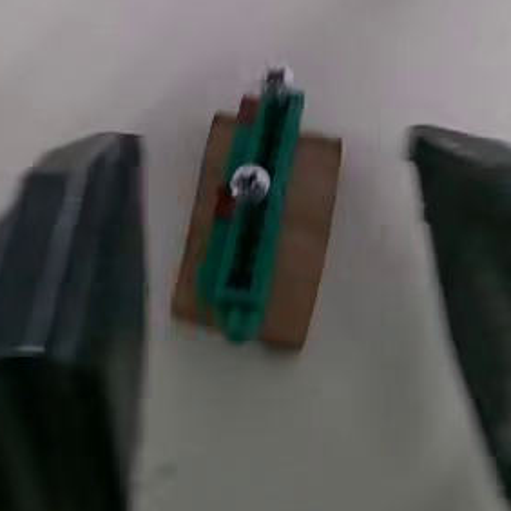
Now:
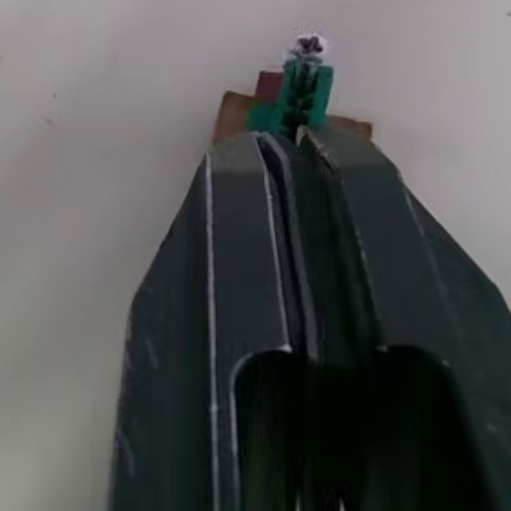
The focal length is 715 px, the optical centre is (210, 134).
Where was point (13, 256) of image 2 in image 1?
hidden
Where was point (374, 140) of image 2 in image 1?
[343, 153]
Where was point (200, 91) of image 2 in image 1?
[197, 110]
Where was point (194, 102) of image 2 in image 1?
[192, 119]
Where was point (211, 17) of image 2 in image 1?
[208, 43]
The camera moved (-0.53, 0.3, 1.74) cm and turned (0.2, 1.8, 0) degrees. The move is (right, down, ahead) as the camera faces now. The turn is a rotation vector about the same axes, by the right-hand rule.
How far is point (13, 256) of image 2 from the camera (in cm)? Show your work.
Match in image 1: hidden, so can't triangulate
Depth by eye ≈ 10.7 cm
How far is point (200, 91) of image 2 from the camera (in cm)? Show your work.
Match in image 1: (197, 110)
Lens distortion: small
With the camera's turn undone = (197, 110) rotated by (-0.2, -1.8, 0) degrees = (175, 112)
Disparity in x = 175 - 200 = -25 px
Pixels from centre = 175 - 210 = -35 px
Depth = (focal length · move right - pixels from centre · move ahead) / disparity = (715 · (-0.53) - (-35) · 1.74) / (-25) = (-378.95 - (-60.9)) / (-25) = -318.05 / (-25) = 12.7 cm
